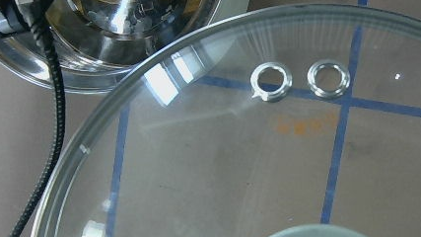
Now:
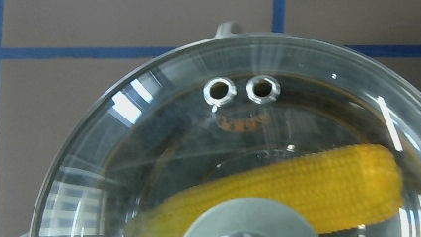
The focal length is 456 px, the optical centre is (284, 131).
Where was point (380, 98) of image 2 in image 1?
out of view
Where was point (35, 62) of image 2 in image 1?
out of view
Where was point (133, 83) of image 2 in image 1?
out of view
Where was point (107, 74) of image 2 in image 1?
out of view
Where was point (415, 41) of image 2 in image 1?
out of view
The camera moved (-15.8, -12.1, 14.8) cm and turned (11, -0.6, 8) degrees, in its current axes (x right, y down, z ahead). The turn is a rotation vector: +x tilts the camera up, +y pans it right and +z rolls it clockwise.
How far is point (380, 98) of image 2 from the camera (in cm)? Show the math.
In image 1: out of view, so can't triangulate
Estimated depth ≈ 24.7 cm
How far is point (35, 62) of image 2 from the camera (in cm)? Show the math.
In image 1: out of view, so can't triangulate
Estimated depth ≈ 38.7 cm
